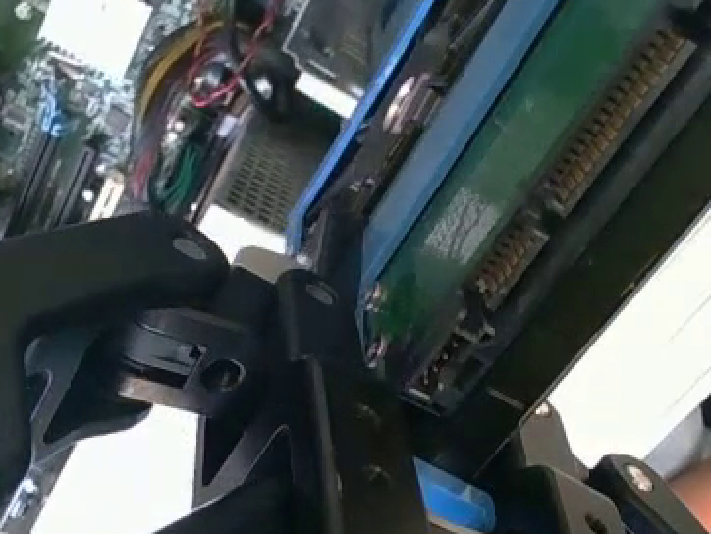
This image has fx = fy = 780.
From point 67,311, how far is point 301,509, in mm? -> 35 mm
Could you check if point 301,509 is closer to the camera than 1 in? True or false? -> false
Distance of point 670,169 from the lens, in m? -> 0.094 m
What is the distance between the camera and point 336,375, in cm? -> 9.6 cm
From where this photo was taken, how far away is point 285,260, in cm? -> 13.0 cm
